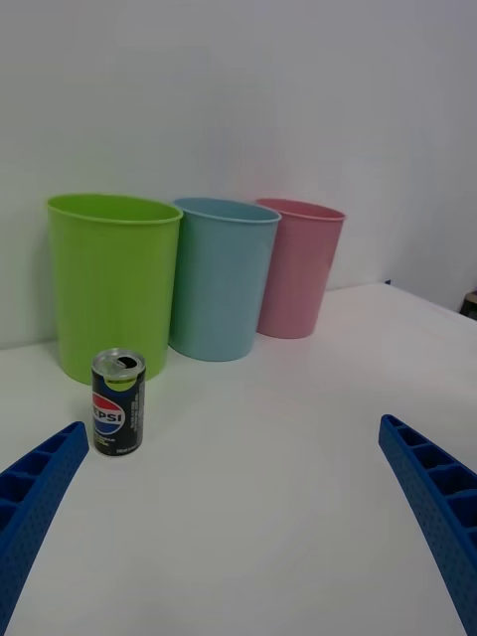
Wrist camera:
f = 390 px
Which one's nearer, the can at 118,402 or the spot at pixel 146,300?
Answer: can at 118,402
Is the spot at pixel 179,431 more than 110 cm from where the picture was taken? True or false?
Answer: False.
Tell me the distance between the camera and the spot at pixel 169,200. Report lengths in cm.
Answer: 61.7
